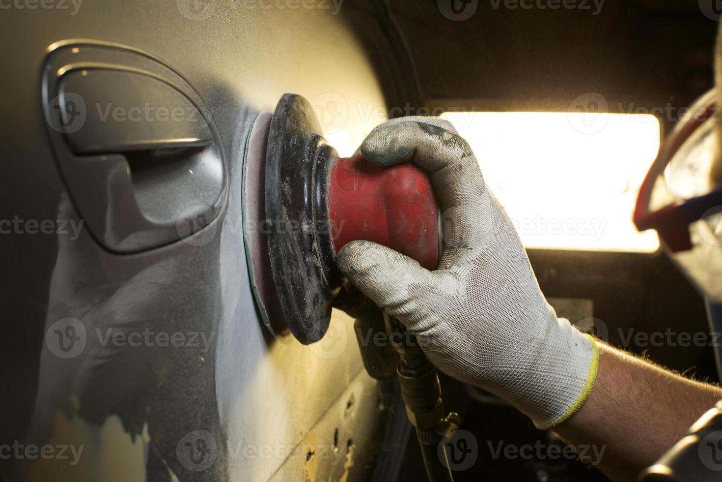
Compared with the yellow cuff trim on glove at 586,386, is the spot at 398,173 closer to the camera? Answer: yes
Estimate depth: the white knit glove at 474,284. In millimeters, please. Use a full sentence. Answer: The distance between the lens and the white knit glove at 474,284 is 398 mm.
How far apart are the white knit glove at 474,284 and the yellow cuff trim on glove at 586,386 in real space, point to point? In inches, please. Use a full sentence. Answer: The distance separating the white knit glove at 474,284 and the yellow cuff trim on glove at 586,386 is roughly 5.0 in.
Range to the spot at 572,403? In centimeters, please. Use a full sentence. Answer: From the lens, the spot at 572,403 is about 45.0 cm away.
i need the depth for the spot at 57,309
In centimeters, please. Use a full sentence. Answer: Looking through the camera, the spot at 57,309 is about 26.3 cm away.
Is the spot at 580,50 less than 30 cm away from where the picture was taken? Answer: no
